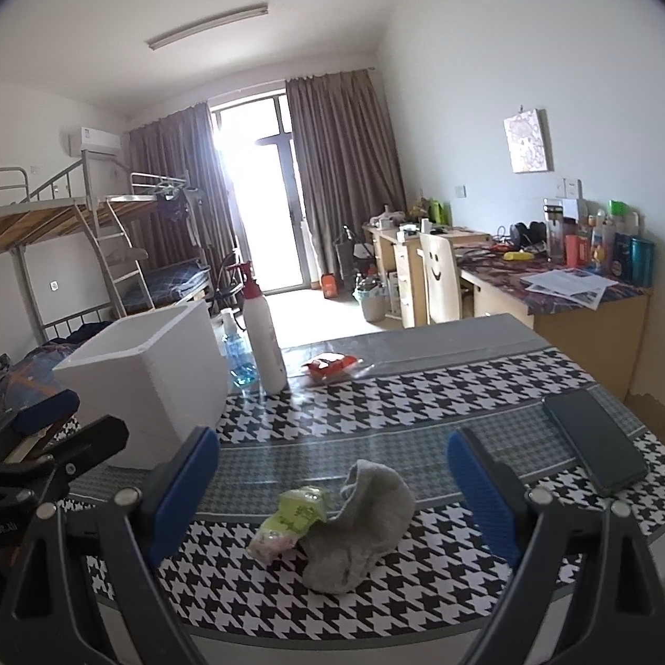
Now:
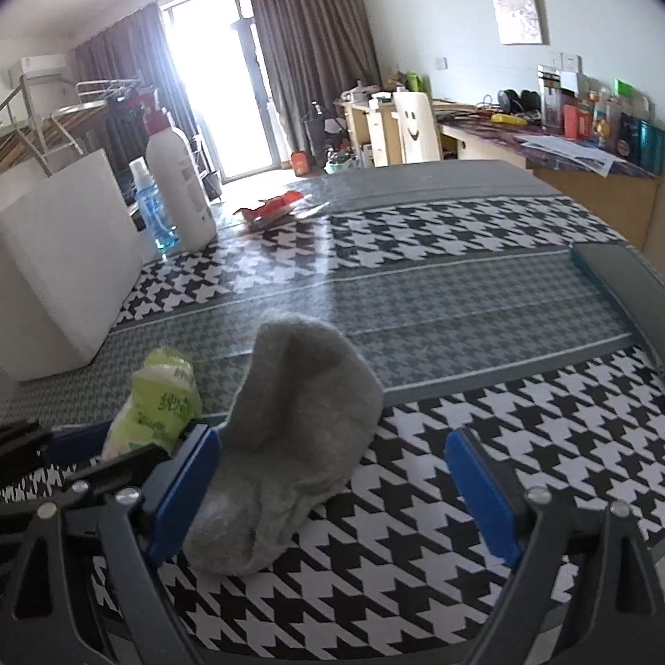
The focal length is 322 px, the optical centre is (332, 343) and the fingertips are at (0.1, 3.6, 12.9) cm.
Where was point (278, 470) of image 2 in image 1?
[360, 540]
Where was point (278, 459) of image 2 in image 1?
[361, 535]
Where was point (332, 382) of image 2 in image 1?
[391, 497]
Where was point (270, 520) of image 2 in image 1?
[357, 564]
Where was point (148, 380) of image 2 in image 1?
[289, 498]
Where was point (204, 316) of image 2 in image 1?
[293, 450]
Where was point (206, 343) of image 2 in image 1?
[299, 469]
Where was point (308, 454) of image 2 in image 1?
[377, 532]
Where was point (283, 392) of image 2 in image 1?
[366, 502]
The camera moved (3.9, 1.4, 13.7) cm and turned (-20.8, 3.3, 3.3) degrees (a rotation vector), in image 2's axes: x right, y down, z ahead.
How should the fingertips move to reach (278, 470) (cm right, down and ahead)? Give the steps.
Same point in image 1: (360, 540)
Lens distortion: too large to triangulate
Estimated depth ≈ 13.0 cm
Right of the camera ≈ -2.3 cm
Down from the camera ≈ 5.5 cm
Offset = (right, down, depth) - fingertips = (-2.3, 5.5, 13.0) - (0.1, 3.6, 12.9) = (-2.4, 1.9, 0.1) cm
If I closed now, would that point be between the fingertips? no
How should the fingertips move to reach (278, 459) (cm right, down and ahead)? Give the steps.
Same point in image 1: (361, 535)
Lens distortion: too large to triangulate
Estimated depth ≈ 13.3 cm
Right of the camera ≈ -2.3 cm
Down from the camera ≈ 5.1 cm
Offset = (right, down, depth) - fingertips = (-2.3, 5.1, 13.3) - (0.1, 3.6, 12.9) = (-2.4, 1.5, 0.4) cm
If I closed now, would that point be between the fingertips? maybe
